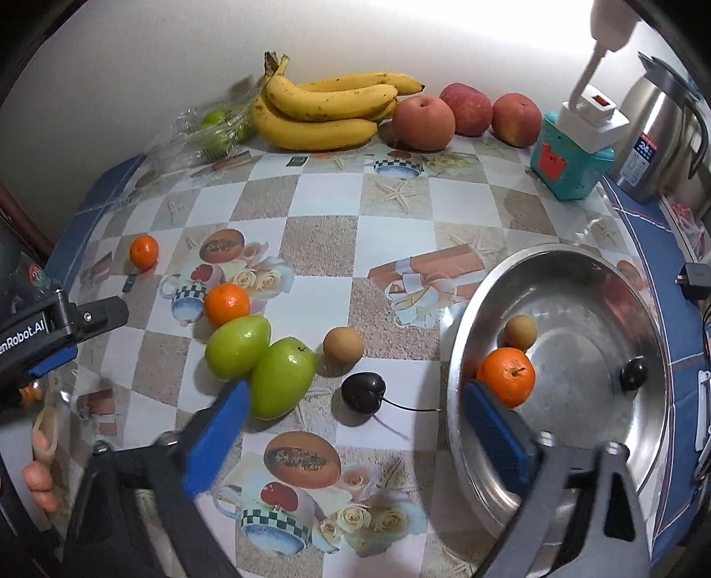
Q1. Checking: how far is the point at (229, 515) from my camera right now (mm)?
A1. 138

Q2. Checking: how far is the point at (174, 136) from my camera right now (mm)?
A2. 326

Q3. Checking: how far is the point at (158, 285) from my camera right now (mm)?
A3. 229

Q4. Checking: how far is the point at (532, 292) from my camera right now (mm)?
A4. 184

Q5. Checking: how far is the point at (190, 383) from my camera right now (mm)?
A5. 185

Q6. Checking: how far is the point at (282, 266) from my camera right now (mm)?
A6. 221

